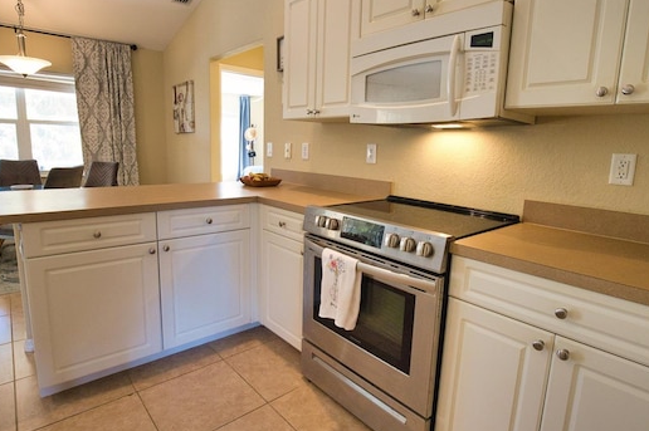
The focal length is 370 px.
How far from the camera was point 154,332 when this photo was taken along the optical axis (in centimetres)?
199

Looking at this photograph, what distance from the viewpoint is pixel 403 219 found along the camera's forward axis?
157cm

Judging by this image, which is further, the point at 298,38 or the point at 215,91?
the point at 215,91

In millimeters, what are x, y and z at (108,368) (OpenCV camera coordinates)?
(-1102, 781, 1897)

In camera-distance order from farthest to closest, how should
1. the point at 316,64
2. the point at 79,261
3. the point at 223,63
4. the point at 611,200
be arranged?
1. the point at 223,63
2. the point at 316,64
3. the point at 79,261
4. the point at 611,200

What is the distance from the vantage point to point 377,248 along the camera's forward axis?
147 centimetres

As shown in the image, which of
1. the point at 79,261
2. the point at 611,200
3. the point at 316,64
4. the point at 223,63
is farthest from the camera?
the point at 223,63

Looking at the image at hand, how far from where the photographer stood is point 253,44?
10.5 ft

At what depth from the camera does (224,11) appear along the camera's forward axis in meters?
3.52

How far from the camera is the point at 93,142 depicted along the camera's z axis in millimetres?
4509

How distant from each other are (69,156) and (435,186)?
15.5 ft

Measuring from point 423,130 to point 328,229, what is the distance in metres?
0.79

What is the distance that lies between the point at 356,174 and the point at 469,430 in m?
1.50

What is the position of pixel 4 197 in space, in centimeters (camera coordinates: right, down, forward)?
(-170, -10, 193)

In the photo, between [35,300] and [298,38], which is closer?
[35,300]

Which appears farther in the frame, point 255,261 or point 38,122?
point 38,122

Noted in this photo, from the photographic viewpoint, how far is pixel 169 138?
5.01m

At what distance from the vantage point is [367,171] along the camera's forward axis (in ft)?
7.55

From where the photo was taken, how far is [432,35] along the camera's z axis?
148 centimetres

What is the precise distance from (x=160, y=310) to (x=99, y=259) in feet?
1.41

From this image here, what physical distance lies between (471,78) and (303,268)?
1.17m

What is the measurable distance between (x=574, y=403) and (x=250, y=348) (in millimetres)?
1687

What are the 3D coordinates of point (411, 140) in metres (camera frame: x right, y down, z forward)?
(0.49, -0.42, 2.03)
